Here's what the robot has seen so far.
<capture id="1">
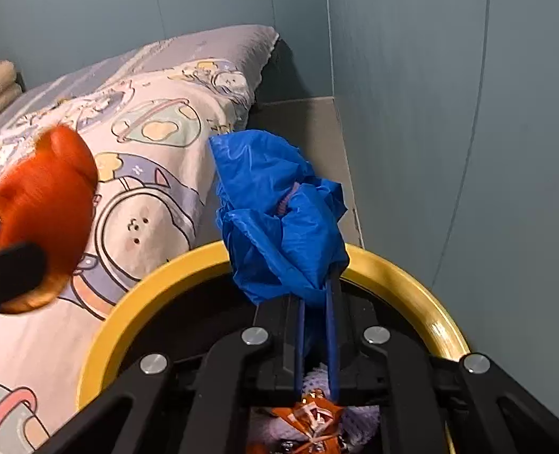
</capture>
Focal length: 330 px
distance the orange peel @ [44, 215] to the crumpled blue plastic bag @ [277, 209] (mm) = 86
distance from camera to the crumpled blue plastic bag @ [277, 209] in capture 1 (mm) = 121
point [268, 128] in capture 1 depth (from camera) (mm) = 1534
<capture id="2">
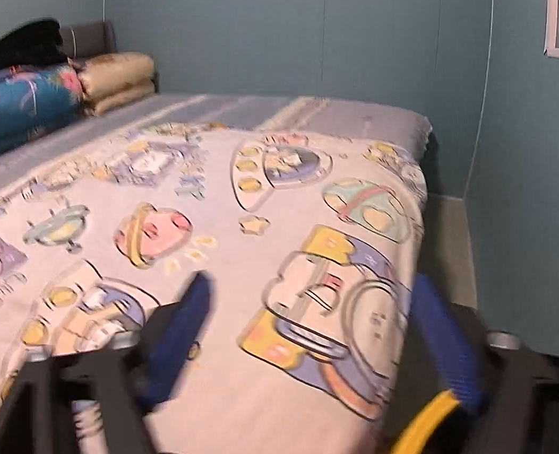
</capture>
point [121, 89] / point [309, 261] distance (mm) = 1870
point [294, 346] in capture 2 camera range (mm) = 335
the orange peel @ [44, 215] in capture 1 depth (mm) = 90
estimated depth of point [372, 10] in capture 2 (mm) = 1303
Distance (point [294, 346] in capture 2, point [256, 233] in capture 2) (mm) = 231
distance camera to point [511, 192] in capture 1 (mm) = 155
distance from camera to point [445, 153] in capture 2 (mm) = 1526
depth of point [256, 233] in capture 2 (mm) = 527
